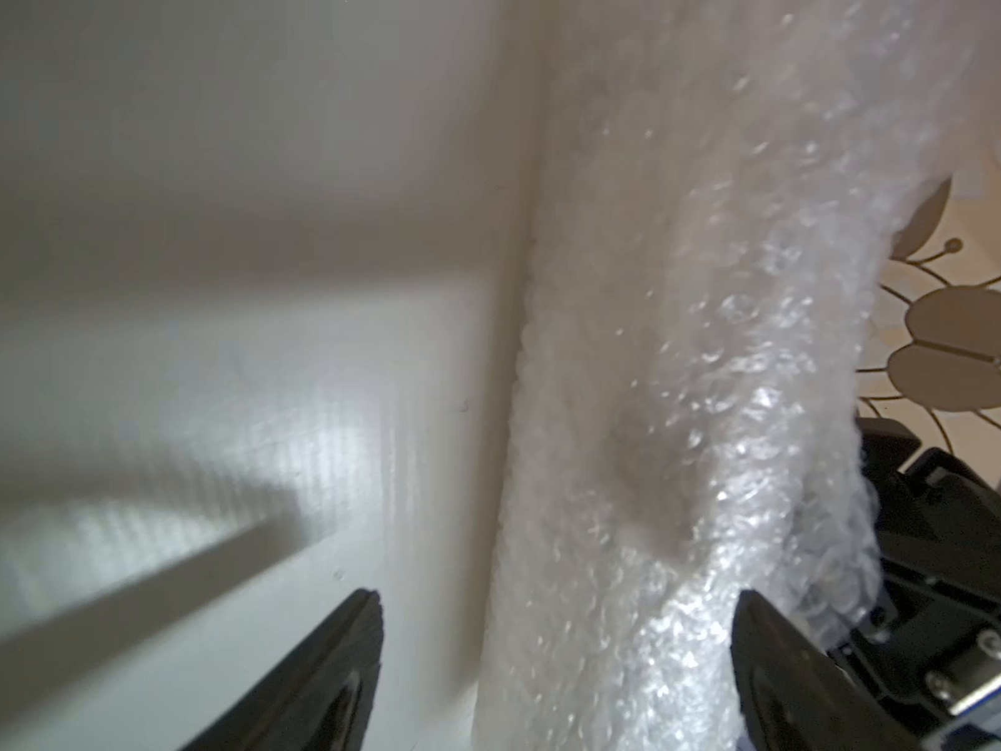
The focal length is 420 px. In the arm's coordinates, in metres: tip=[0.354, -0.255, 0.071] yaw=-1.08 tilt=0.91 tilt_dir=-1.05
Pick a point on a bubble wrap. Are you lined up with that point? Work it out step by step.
Bubble wrap: at (757, 131)
Going straight down, the gripper lands at: (421, 505)
Offset right in the picture ≈ 0.044 m
Offset up in the picture ≈ 0.091 m
Picture right, in the arm's axes = (cos(yaw), sin(yaw)) = (cos(-1.08), sin(-1.08)) = (0.471, -0.882)
Picture up, in the arm's axes = (-sin(yaw), cos(yaw)) = (0.882, 0.471)
Move = offset right · picture right + offset up · picture up = 0.044 · (0.471, -0.882) + 0.091 · (0.882, 0.471) = (0.101, 0.004) m
Goal = tip + move = (0.354, -0.255) + (0.101, 0.004) = (0.455, -0.251) m
Distance to move = √(0.101² + 0.004²) = 0.101 m
Lined up (within 0.02 m)? 0.101 ≥ 0.02, so no
